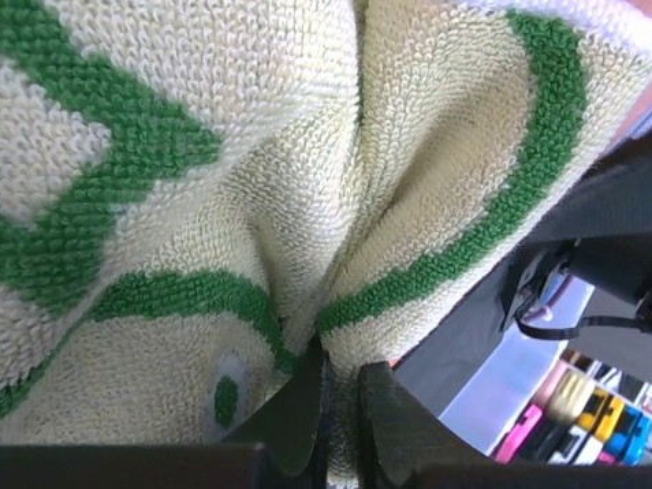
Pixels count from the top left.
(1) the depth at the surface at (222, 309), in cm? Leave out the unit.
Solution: 10.1
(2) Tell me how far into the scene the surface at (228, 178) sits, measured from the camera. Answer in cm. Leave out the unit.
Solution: 9.0
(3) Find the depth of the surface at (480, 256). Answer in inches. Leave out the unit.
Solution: 4.1
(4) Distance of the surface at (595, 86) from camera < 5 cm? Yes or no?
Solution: no
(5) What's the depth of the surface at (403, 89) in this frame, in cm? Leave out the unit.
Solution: 9.2
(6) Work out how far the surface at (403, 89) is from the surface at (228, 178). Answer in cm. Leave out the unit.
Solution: 3.3
